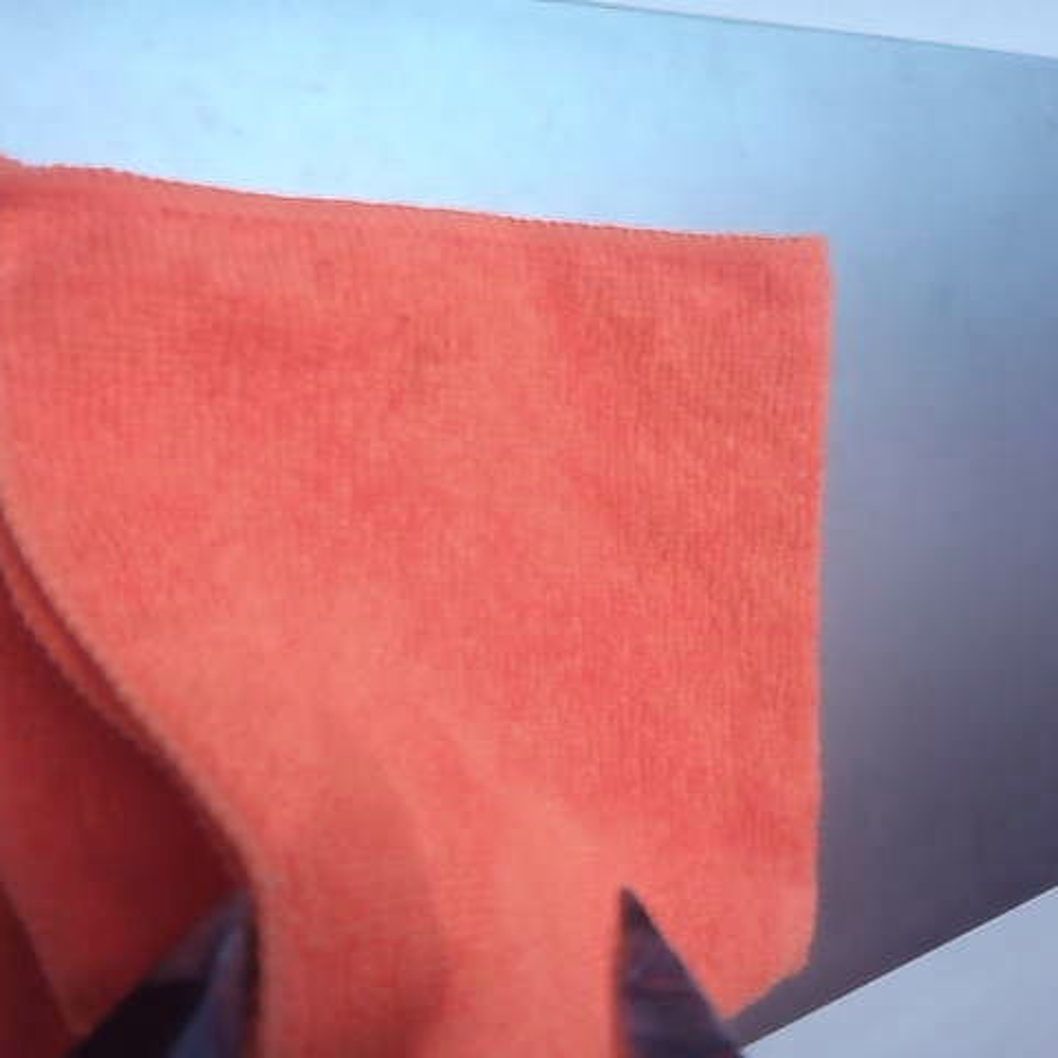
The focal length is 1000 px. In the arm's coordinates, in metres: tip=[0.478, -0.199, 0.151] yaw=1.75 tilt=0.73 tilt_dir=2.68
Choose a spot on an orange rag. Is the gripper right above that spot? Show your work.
Orange rag: at (371, 585)
Going straight down, the gripper lands at: (268, 803)
Gap right in the image ~ 0.018 m
Gap up in the image ~ 0.033 m
Image right, in the arm's axes = (cos(yaw), sin(yaw)) = (cos(1.75), sin(1.75)) = (-0.178, 0.984)
Image up, in the arm's axes = (-sin(yaw), cos(yaw)) = (-0.984, -0.178)
Move = gap right * image right + gap up * image up = 0.018 * (-0.178, 0.984) + 0.033 * (-0.984, -0.178) = (-0.036, 0.012) m
Goal = tip + move = (0.478, -0.199) + (-0.036, 0.012) = (0.442, -0.187) m
Distance to move = sqrt((-0.036)**2 + 0.012**2) = 0.038 m
Lined up (within 0.02 m)? 0.038 >= 0.02, so no
